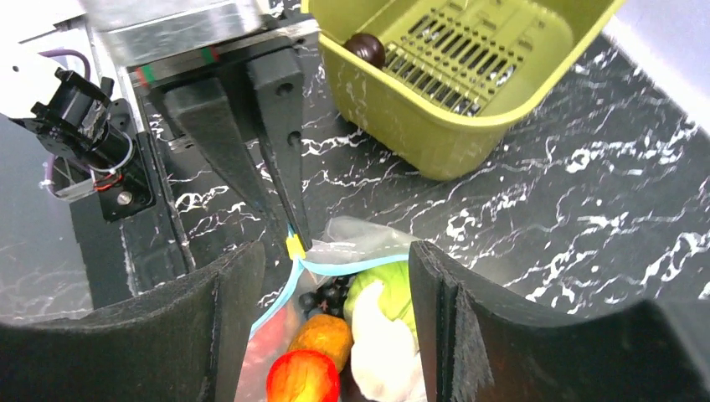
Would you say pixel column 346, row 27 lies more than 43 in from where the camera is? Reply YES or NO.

NO

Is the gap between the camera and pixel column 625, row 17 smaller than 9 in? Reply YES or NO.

NO

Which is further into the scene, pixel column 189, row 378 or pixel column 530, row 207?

Pixel column 530, row 207

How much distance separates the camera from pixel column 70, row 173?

Around 20.1 in

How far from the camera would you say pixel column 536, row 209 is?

Around 18.3 in

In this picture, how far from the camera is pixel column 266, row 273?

Around 17.7 in

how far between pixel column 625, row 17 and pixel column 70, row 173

Around 33.8 in

